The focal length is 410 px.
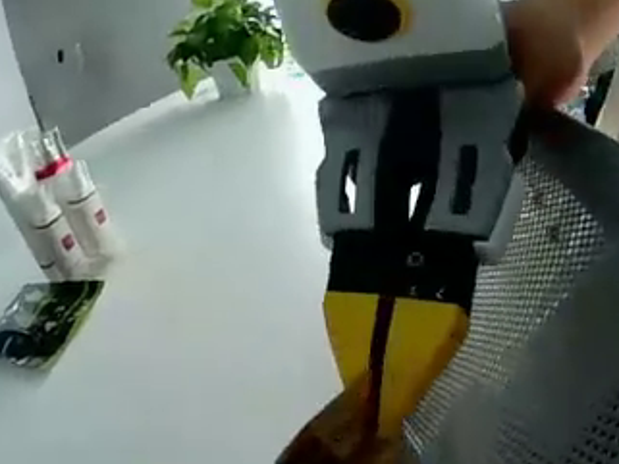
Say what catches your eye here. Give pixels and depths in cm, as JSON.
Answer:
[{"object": "thin tan strip", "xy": [315, 457], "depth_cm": 10.0}, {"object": "dark flat pack", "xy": [45, 324], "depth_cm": 33.0}, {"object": "white counter", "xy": [172, 332], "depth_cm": 29.7}]

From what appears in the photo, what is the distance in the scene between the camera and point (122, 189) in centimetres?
62.8

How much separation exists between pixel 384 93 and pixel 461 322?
0.286ft

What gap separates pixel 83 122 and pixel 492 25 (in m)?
3.536

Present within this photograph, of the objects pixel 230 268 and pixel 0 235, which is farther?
pixel 0 235

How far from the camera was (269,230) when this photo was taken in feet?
1.333

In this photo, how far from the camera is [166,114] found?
1.167 meters

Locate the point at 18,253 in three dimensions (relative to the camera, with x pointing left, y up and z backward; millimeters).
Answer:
(452, -15, -516)

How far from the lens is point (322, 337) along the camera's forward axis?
10.52 inches

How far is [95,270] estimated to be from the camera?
0.400m

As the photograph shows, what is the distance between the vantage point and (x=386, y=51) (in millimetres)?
121

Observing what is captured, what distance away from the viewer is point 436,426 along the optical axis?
18.7 centimetres

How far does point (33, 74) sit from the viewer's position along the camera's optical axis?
2.730 meters

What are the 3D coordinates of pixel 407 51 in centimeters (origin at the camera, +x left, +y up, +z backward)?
(-3.1, 5.9, -11.8)

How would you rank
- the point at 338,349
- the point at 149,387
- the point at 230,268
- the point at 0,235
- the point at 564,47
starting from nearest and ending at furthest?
1. the point at 338,349
2. the point at 564,47
3. the point at 149,387
4. the point at 230,268
5. the point at 0,235

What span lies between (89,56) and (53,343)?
10.379 feet

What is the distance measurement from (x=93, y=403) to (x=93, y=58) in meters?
3.233

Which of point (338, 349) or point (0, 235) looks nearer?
point (338, 349)
